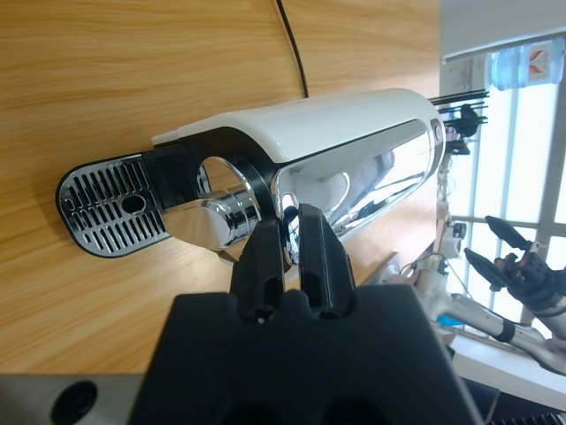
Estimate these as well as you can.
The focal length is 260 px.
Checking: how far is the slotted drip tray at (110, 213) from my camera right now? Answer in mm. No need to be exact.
227
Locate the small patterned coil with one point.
not in the image
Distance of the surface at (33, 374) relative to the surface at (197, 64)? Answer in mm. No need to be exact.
336
